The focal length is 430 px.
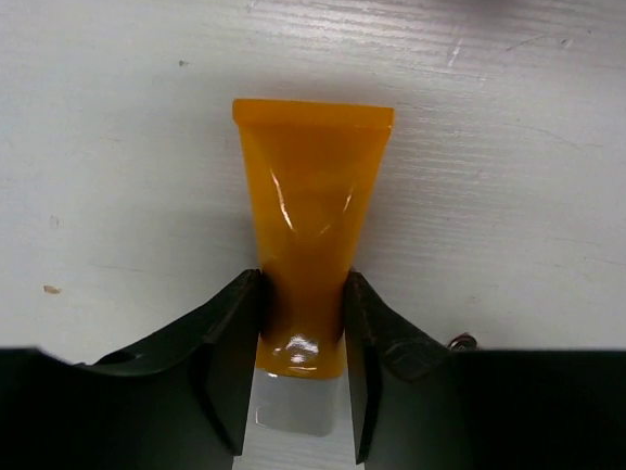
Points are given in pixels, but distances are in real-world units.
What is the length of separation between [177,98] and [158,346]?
8.3cm

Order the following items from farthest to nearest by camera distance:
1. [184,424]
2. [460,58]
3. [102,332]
[102,332], [460,58], [184,424]

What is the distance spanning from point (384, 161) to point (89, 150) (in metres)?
0.097

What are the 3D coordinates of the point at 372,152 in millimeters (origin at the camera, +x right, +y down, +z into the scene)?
(17, -23, 120)

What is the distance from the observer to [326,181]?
12.1 centimetres

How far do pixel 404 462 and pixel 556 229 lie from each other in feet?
0.350

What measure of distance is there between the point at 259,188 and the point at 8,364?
92 millimetres

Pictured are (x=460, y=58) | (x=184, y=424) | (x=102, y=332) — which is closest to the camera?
(x=184, y=424)

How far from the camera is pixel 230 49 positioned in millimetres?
126

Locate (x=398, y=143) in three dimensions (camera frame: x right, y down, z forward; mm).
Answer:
(27, -28, 132)

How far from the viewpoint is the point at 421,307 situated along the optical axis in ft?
0.499

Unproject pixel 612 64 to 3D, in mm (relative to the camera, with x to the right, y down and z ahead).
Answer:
(86, -49, 119)

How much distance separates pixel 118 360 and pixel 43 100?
10.6 centimetres

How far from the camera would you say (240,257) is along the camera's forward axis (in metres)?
0.151

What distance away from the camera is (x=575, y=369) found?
1.28 inches

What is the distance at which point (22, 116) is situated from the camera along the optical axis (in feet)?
0.455

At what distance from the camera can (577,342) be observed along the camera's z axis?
0.152 meters

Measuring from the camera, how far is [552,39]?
0.118 m

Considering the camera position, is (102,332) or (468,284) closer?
(468,284)

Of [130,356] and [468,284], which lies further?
[468,284]

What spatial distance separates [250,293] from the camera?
0.417 ft

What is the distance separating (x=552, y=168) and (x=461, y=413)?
0.381 feet

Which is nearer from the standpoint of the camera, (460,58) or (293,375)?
(460,58)
